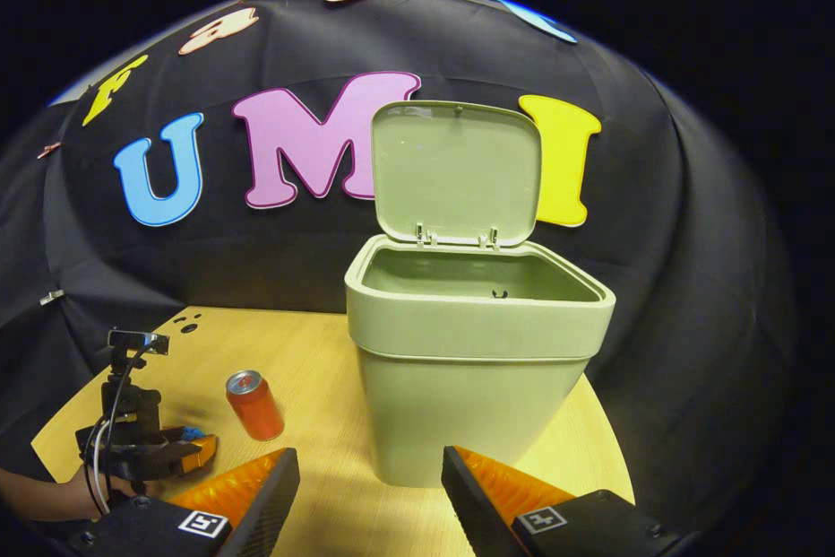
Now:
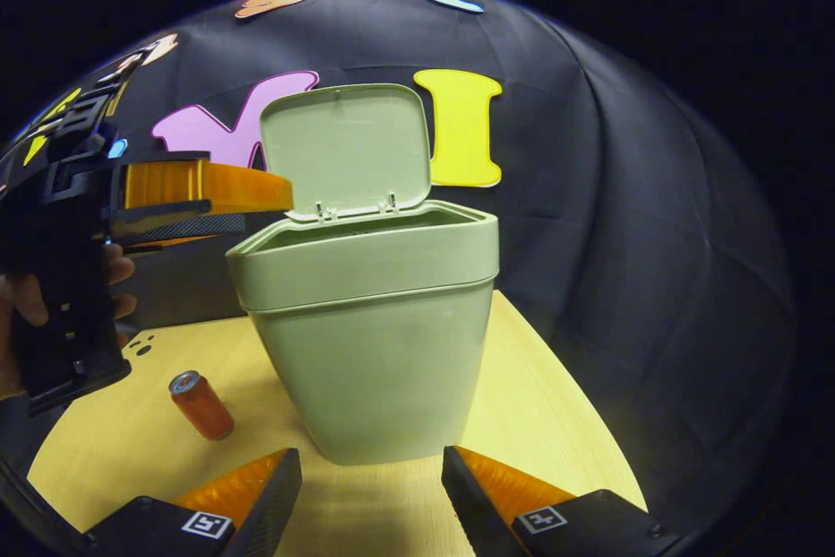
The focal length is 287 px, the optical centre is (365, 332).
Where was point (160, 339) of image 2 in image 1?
[208, 319]
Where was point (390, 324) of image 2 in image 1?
[490, 383]
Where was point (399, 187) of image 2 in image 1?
[502, 222]
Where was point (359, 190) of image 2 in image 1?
[462, 218]
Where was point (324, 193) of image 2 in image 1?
[427, 214]
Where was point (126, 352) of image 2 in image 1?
[169, 327]
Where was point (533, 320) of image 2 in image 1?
hidden
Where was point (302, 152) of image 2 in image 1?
[410, 166]
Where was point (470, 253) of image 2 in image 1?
[581, 332]
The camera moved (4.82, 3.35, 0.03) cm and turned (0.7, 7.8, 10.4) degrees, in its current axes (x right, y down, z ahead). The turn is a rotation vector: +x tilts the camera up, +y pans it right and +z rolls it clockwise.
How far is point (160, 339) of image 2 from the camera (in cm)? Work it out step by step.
Same point in image 1: (208, 319)
Lens distortion: too large to triangulate
Depth ≈ 70.5 cm
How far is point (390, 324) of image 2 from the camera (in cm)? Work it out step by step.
Same point in image 1: (490, 383)
Lens distortion: too large to triangulate
Depth ≈ 18.5 cm
